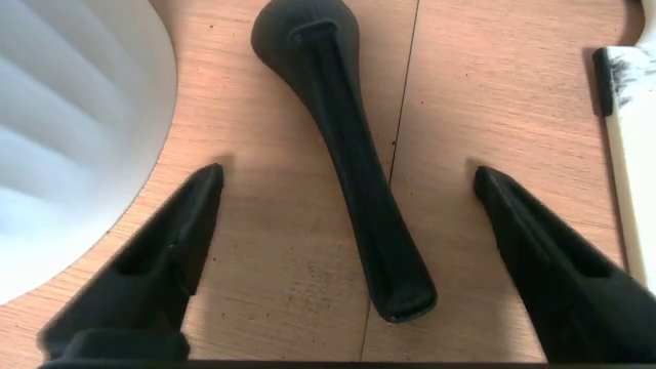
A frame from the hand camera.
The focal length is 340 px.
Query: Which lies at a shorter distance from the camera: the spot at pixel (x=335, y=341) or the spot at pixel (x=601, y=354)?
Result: the spot at pixel (x=601, y=354)
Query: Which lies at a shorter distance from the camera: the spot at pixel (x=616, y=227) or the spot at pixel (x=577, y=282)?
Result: the spot at pixel (x=577, y=282)
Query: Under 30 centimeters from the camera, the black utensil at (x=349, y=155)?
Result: yes
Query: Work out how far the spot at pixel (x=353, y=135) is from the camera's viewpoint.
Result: 12.7 centimeters
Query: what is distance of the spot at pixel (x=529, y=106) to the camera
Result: 13.7 centimeters
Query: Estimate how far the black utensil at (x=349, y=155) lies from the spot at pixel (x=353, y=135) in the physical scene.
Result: 0.8 centimeters
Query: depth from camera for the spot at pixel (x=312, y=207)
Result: 13.5 centimeters
